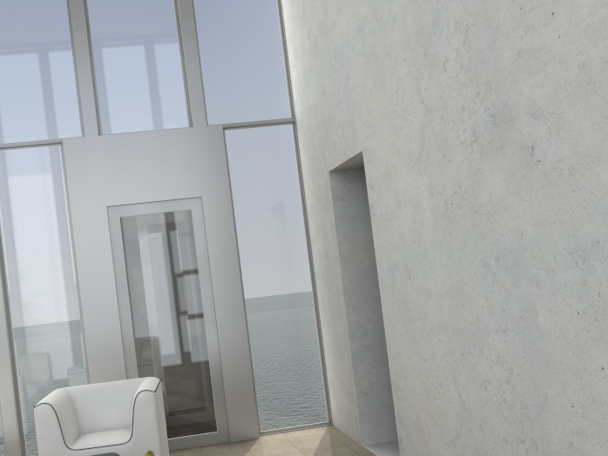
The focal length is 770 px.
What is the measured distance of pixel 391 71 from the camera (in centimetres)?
441

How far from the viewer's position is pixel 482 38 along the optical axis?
3.33 metres

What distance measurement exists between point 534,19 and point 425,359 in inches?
81.9

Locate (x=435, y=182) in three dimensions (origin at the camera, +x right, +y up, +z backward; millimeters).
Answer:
(658, 229, -3966)

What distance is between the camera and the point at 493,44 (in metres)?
3.24

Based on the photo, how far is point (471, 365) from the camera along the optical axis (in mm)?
3755

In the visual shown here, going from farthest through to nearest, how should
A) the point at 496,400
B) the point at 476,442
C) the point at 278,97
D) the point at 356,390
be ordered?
the point at 278,97 > the point at 356,390 > the point at 476,442 > the point at 496,400

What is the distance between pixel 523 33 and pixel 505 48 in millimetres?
148

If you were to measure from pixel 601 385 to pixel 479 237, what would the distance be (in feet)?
3.23

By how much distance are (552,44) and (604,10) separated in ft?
1.01

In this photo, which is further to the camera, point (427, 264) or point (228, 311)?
point (228, 311)

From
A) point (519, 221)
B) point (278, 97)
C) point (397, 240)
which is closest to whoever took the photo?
point (519, 221)

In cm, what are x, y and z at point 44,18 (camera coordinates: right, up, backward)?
(-220, 178, -651)

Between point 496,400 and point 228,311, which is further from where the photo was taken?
point 228,311

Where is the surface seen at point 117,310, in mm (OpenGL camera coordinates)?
(-1556, -685, -6327)

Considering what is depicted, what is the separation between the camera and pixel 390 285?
15.8 ft

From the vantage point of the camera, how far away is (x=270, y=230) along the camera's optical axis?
6.77 metres

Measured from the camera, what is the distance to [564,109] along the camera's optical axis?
9.13ft

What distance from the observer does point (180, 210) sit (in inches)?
257

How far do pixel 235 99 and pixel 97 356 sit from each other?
8.24 feet

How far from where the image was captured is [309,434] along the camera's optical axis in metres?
6.43

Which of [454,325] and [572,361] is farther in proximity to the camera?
[454,325]

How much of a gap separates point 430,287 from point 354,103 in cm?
154
